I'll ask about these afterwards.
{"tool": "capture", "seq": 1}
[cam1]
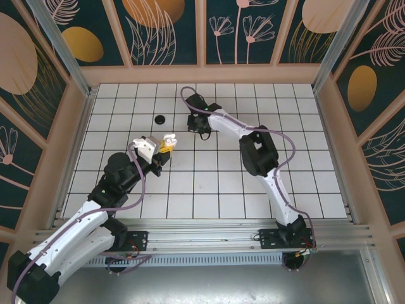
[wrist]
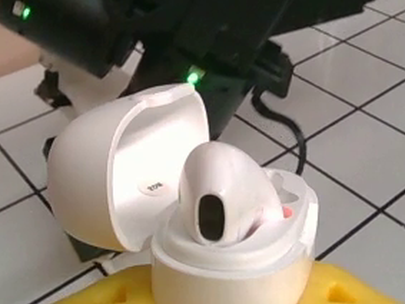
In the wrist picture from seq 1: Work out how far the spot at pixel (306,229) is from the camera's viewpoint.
Around 84 millimetres.
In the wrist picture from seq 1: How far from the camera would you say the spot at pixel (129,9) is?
Around 253 millimetres.
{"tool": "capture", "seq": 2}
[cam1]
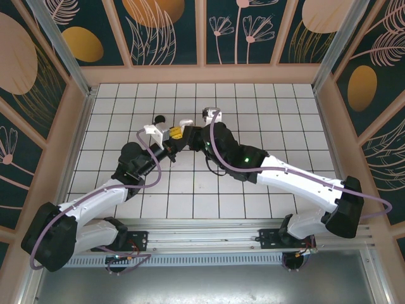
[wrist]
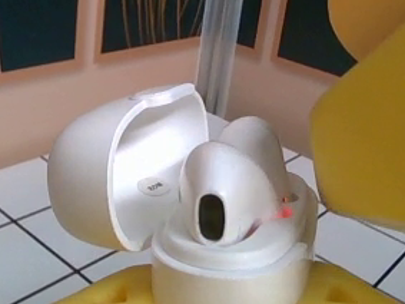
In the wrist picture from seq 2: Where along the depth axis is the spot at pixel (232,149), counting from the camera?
Around 78 millimetres.
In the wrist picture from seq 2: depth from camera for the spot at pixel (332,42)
Around 796 millimetres.
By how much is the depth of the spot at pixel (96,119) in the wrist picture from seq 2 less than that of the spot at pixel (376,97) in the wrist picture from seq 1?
498 millimetres.
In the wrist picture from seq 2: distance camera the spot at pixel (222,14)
Around 873 millimetres.
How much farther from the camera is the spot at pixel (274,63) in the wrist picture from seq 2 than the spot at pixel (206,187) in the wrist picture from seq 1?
792 millimetres.
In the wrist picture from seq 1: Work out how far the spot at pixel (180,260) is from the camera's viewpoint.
Around 74 millimetres.
